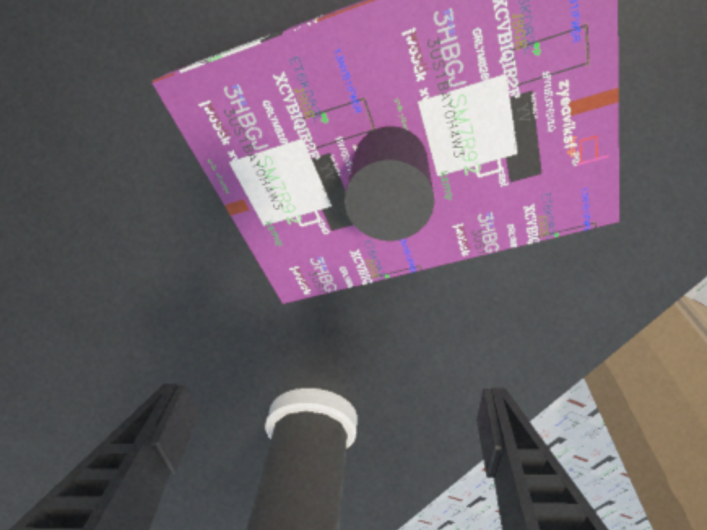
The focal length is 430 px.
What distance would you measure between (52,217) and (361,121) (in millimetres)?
243

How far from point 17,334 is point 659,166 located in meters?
0.534

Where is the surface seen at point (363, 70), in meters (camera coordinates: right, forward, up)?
(0.006, 0.230, 0.105)

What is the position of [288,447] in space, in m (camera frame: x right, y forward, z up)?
(-0.055, 0.382, -0.160)

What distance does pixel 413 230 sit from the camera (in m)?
0.223

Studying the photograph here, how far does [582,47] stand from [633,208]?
0.425ft

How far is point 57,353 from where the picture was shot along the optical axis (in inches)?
16.52

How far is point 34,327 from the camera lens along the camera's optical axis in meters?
0.402

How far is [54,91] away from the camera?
27.8cm

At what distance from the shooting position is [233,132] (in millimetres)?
257

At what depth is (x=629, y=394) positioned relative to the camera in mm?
1290

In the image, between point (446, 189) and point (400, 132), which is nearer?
point (400, 132)

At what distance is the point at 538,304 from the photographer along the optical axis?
1.119ft

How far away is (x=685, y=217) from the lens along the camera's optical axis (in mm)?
285

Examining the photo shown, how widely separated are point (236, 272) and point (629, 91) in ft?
0.977

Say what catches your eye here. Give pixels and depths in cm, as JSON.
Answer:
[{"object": "cylinder", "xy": [389, 186], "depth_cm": 21.0}, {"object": "book", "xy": [439, 75], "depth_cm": 22.7}]
